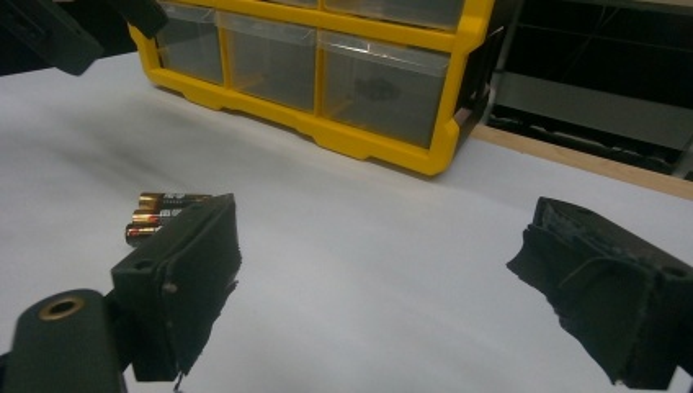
Depth to the spot at pixel (180, 305), please. Tell me briefly.
The depth of the spot at pixel (180, 305) is 6.6 cm.
Say the depth of the spot at pixel (569, 287). Answer in a sentence.
In this image, the depth of the spot at pixel (569, 287) is roughly 8.1 cm.
please estimate depth for the spot at pixel (348, 218)
Answer in a sentence.
Relative to the camera, the spot at pixel (348, 218) sits at a depth of 26.4 cm.
Which has the larger distance to the camera, the spot at pixel (136, 212) or the spot at pixel (447, 146)? Answer in a sentence.
Of the spot at pixel (136, 212) and the spot at pixel (447, 146), the one sitting further away is the spot at pixel (447, 146).
Measure how far the spot at pixel (180, 305) and the spot at pixel (366, 176) are from each other. Answer in a sentence.
The straight-line distance between the spot at pixel (180, 305) and the spot at pixel (366, 176) is 25.5 cm.
Let me know the depth of the spot at pixel (162, 158). Answer in a sentence.
The spot at pixel (162, 158) appears at a camera distance of 31.5 cm.
Depth to the spot at pixel (366, 176), please. Answer in a sentence.
In camera coordinates, the spot at pixel (366, 176) has a depth of 31.3 cm.
